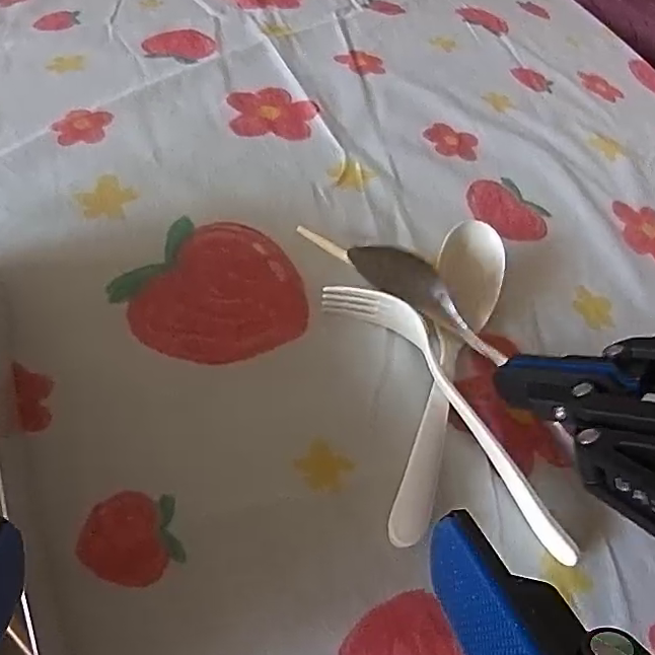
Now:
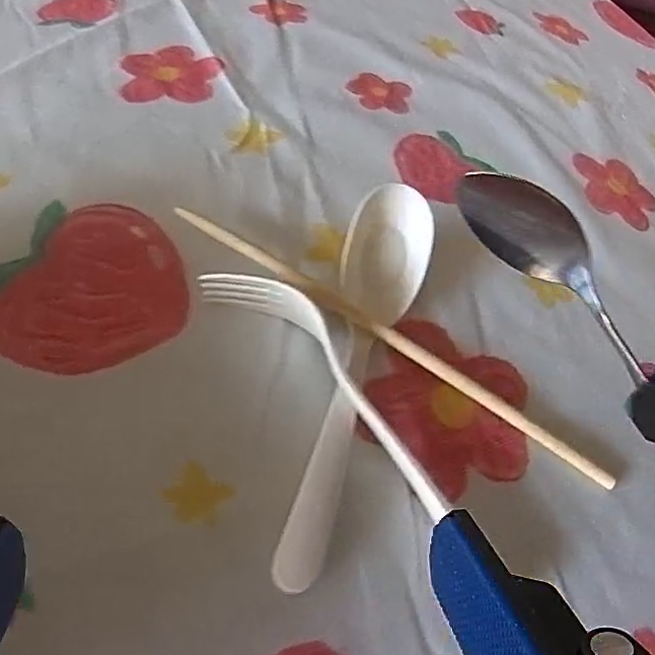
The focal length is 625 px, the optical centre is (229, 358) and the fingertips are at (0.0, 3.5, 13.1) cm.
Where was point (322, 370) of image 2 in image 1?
[421, 370]
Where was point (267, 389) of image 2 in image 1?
[376, 384]
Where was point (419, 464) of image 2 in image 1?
[500, 449]
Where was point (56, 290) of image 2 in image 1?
[192, 293]
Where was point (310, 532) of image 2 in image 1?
[418, 499]
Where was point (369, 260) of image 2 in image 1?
[454, 282]
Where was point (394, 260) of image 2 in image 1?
[474, 283]
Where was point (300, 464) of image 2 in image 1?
[407, 445]
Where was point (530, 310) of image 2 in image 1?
[579, 330]
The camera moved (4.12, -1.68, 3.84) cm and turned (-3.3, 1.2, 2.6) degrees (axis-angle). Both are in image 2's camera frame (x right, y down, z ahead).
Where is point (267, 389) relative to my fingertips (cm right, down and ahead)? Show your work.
Match in image 1: (376, 384)
Lens distortion: small
Corrected for the turn = (376, 384) rotated by (3.3, -1.2, -2.6) degrees = (362, 342)
Parallax in x = 362 − 267 = 95 px
Pixels from centre = 362 − 229 = 133 px
Depth = (focal length × move right − pixels from centre × move ahead) ÷ parallax = (625 × 4.12 − 133 × 3.84) ÷ 95 = (2575 − 510.72) ÷ 95 = 2064.28 ÷ 95 = 21.7 cm
Right of the camera = (x − centre x) × depth ÷ focal length = (267 − 229) × 21.7 ÷ 625 = 1.3 cm
Down from the camera = (y − centre y) × depth ÷ focal length = (389 − 358) × 21.7 ÷ 625 = 1.1 cm
Offset = (right, down, depth) − fingertips = (1.3, 1.1, 21.7) − (0.0, 3.5, 13.1) = (1.3, -2.4, 8.6) cm
Between the fingers? no
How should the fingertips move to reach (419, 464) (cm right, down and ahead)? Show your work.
Match in image 1: (500, 449)
Lens distortion: too large to triangulate
Depth by eye ≈ 18.6 cm
Right of the camera ≈ 5.9 cm
Down from the camera ≈ 3.3 cm
Offset = (right, down, depth) − fingertips = (5.9, 3.3, 18.6) − (0.0, 3.5, 13.1) = (5.9, -0.2, 5.5) cm
Between the fingers? no
